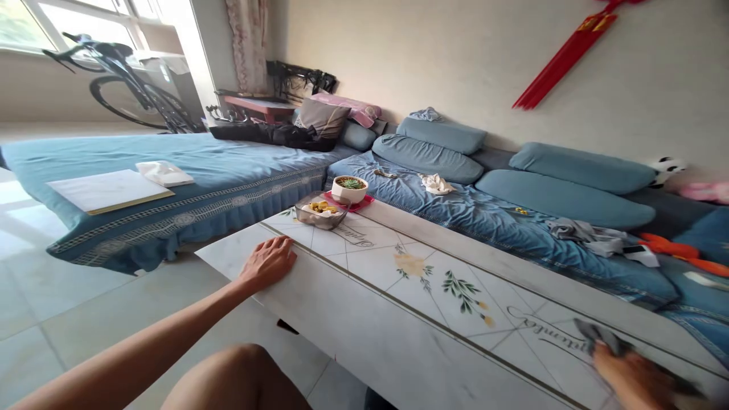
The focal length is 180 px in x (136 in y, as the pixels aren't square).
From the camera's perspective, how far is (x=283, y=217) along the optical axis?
1.928ft

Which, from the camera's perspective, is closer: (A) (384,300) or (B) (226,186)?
(A) (384,300)

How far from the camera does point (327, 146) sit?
1.347 m

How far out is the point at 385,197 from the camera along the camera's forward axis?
1.083 m

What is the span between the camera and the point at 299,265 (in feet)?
1.434

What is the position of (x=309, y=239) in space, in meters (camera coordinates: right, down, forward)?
(-0.137, 0.138, 0.522)

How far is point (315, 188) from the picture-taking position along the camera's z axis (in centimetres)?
119.5

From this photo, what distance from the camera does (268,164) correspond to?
0.968 meters

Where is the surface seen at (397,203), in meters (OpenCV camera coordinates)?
(0.251, 0.001, 1.064)

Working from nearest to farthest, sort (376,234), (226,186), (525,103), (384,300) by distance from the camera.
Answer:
(384,300) < (376,234) < (226,186) < (525,103)

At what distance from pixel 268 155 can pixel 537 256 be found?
167.7 centimetres

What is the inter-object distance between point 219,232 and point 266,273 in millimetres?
613

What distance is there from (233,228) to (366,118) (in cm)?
140.2

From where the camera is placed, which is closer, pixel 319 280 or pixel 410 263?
pixel 319 280

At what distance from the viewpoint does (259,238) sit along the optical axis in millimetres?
485

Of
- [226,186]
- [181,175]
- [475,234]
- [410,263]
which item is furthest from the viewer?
[475,234]

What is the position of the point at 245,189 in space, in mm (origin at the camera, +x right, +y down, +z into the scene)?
(-511, -90, 817)

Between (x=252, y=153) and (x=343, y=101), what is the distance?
3.115 feet

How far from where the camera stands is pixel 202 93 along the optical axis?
160.8 cm

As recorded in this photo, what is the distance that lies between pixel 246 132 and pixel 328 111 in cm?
64.8

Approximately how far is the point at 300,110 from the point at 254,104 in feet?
1.318

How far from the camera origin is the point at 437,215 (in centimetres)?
100.3

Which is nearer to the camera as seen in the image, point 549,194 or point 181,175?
point 181,175
